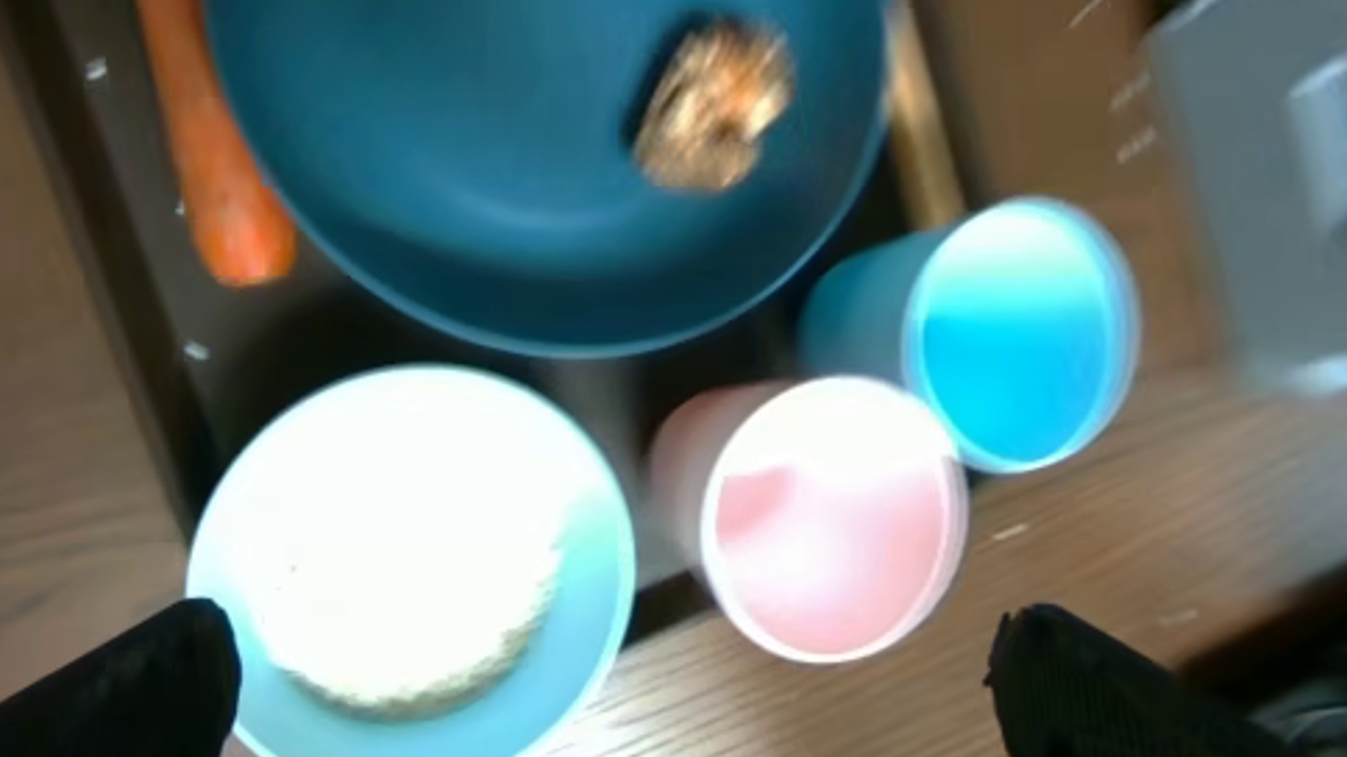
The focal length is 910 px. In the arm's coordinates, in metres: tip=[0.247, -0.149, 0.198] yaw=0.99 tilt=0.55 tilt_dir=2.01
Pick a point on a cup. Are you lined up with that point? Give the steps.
Cup: at (981, 313)
Going straight down, the gripper lands at: (434, 443)
Error right in the picture ≈ 0.176 m
Error up in the picture ≈ 0.041 m
Picture right, in the arm's axes = (cos(yaw), sin(yaw)) = (cos(0.99), sin(0.99)) = (0.549, 0.836)
Picture up, in the arm's axes = (-sin(yaw), cos(yaw)) = (-0.836, 0.549)
Move = error right × picture right + error up × picture up = 0.176 × (0.549, 0.836) + 0.041 × (-0.836, 0.549) = (0.062, 0.170) m
New position = tip + move = (0.247, -0.149) + (0.062, 0.170) = (0.309, 0.021) m
Length of the move = √(0.062² + 0.170²) = 0.181 m
Lined up (within 0.02 m)? 0.181 ≥ 0.02, so no
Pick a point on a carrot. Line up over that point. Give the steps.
Carrot: at (243, 232)
Going straight down, the gripper lands at: (434, 443)
Error right in the picture ≈ -0.054 m
Error up in the picture ≈ 0.062 m
Picture right, in the arm's axes = (cos(yaw), sin(yaw)) = (cos(0.99), sin(0.99)) = (0.549, 0.836)
Picture up, in the arm's axes = (-sin(yaw), cos(yaw)) = (-0.836, 0.549)
Move = error right × picture right + error up × picture up = -0.054 × (0.549, 0.836) + 0.062 × (-0.836, 0.549) = (-0.081, -0.011) m
New position = tip + move = (0.247, -0.149) + (-0.081, -0.011) = (0.166, -0.160) m
Length of the move = √((-0.081)² + (-0.011)²) = 0.082 m
Lined up before moving (within 0.02 m)? 0.082 ≥ 0.02, so no
